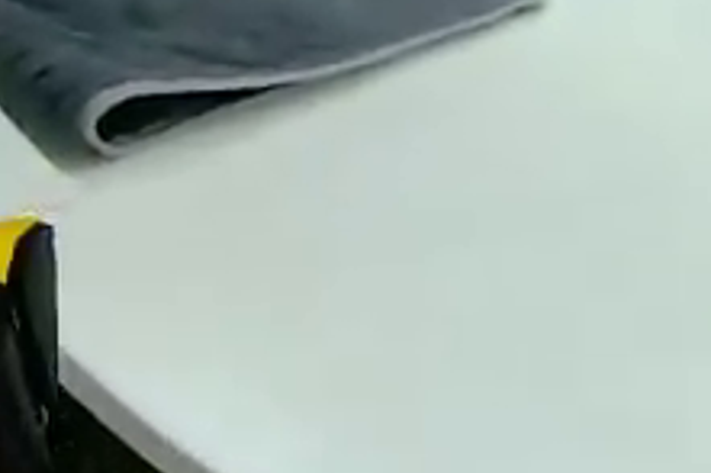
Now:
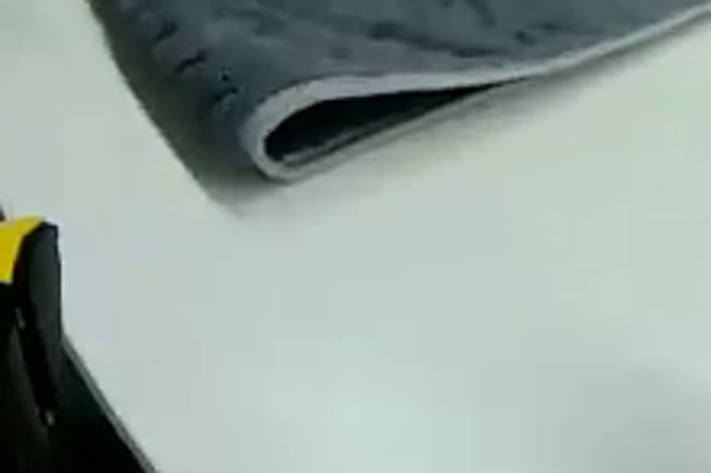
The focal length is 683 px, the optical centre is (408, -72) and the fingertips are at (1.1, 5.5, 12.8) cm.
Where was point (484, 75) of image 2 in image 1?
[261, 77]
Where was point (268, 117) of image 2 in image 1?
[97, 107]
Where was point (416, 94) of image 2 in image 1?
[212, 96]
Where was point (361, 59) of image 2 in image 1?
[168, 67]
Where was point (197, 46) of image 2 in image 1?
[43, 64]
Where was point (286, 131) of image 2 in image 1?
[111, 118]
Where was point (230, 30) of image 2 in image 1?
[68, 52]
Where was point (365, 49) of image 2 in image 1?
[171, 62]
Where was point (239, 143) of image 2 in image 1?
[76, 128]
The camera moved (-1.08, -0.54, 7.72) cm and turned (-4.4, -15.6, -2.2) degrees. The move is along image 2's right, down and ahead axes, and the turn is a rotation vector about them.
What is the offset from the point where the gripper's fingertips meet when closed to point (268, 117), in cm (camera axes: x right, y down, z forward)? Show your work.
In image 1: (97, 107)
Lens distortion: too large to triangulate
Depth ≈ 16.3 cm
Right of the camera ≈ -3.5 cm
Down from the camera ≈ 4.7 cm
From the fingertips = (right, down, depth) - fingertips = (-3.5, 4.7, 16.3) - (1.1, 5.5, 12.8) = (-4.6, -0.8, 3.5) cm
Would the fingertips close on that exact spot? no
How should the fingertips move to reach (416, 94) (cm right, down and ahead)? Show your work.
In image 1: (212, 96)
Lens distortion: too large to triangulate
Depth ≈ 21.3 cm
Right of the camera = (x - centre x) × depth / focal length = (416 - 408) × 21.3 / 683 = 0.2 cm
Down from the camera = (y - centre y) × depth / focal length = (94 - (-72)) × 21.3 / 683 = 5.2 cm
From the fingertips = (right, down, depth) - fingertips = (0.2, 5.2, 21.3) - (1.1, 5.5, 12.8) = (-0.9, -0.3, 8.5) cm
Would the fingertips close on that exact spot? no
